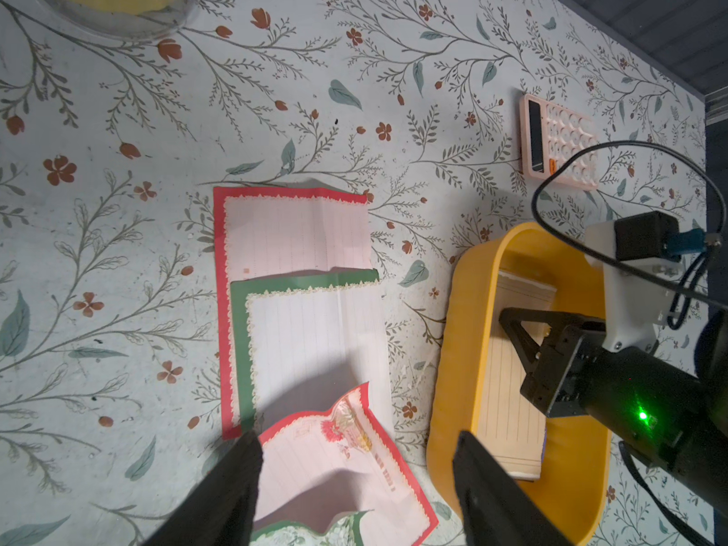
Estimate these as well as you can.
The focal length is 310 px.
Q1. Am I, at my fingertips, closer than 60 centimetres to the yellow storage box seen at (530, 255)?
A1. Yes

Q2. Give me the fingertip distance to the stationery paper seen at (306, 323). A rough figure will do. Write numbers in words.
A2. Fourteen centimetres

